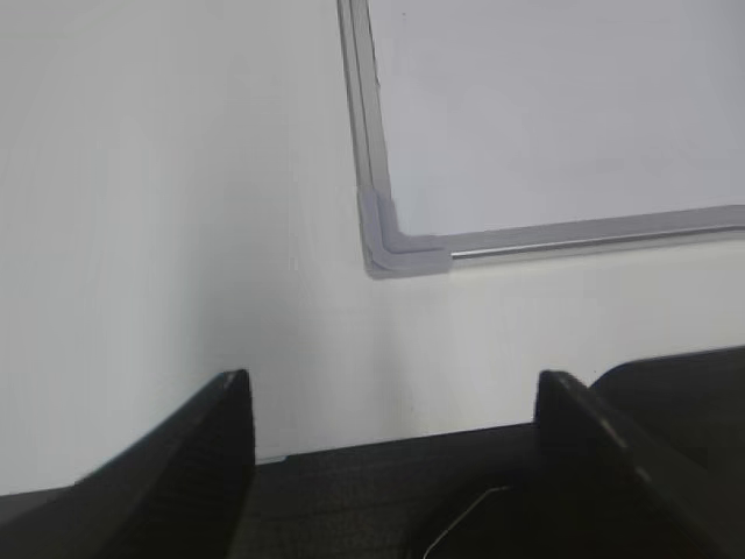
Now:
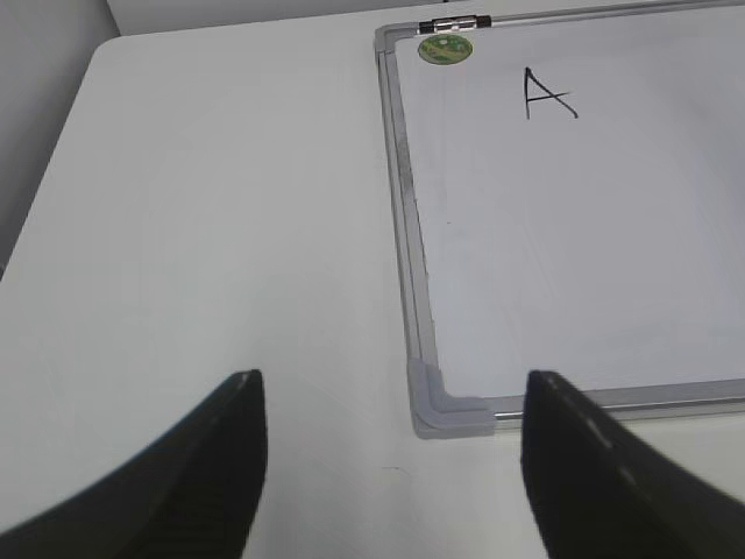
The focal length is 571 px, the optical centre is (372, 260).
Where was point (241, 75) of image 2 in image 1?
out of view
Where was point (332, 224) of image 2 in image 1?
[262, 21]
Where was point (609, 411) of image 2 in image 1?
[571, 245]
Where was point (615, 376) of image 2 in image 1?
[581, 206]
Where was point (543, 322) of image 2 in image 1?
[509, 146]
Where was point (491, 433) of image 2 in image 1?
[447, 271]
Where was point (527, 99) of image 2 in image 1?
out of view
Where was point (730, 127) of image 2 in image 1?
out of view
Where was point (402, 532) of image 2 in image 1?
[354, 373]
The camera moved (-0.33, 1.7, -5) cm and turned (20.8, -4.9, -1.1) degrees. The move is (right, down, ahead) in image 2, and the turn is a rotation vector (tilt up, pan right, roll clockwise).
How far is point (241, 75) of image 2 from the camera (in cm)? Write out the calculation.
Same point in image 1: out of view, so can't triangulate
Depth: about 60.0 cm
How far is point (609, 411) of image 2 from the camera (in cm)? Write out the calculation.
Same point in image 1: (571, 245)
Lens distortion: small
Corrected for the turn = (571, 245) rotated by (-20.8, 4.9, 1.1) degrees = (641, 468)
Disparity in y = 468 - 411 = 57 px
Pixels from centre = 468 - 260 = 208 px
Depth = (focal length * move down - pixels from centre * move ahead) / disparity = (571 * 1.7 - 208 * (-5)) / 57 = (970.7 - (-1040)) / 57 = 2010.7 / 57 = 35.3 cm
